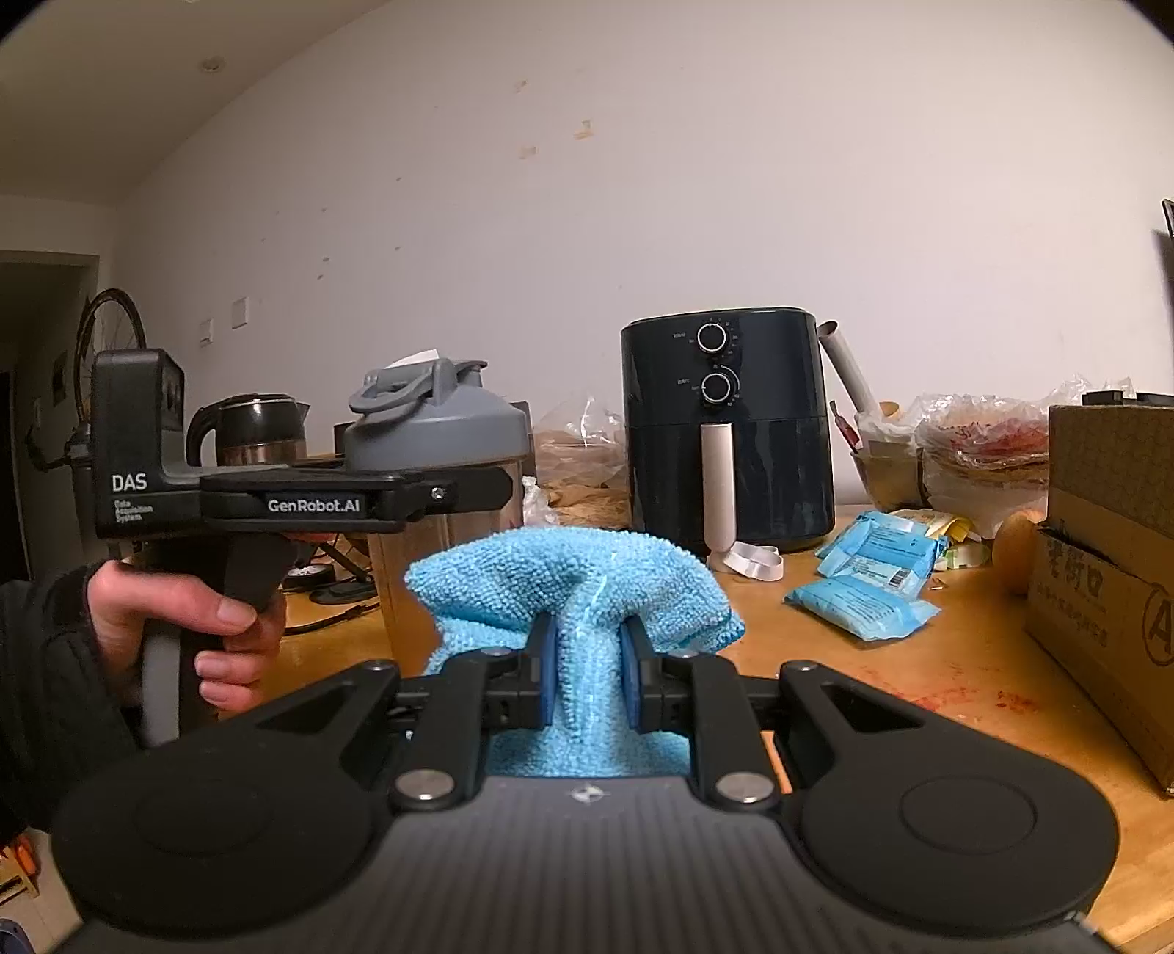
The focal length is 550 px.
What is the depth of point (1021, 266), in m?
0.780
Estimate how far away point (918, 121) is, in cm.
79.4
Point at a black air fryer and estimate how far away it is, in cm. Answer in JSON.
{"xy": [748, 369], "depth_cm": 59.2}
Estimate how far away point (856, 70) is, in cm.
81.3
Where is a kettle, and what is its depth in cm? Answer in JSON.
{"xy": [258, 428], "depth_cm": 76.7}
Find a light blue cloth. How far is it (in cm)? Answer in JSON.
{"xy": [483, 591], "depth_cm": 12.7}
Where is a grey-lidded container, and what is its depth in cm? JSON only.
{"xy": [430, 415], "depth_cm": 24.1}
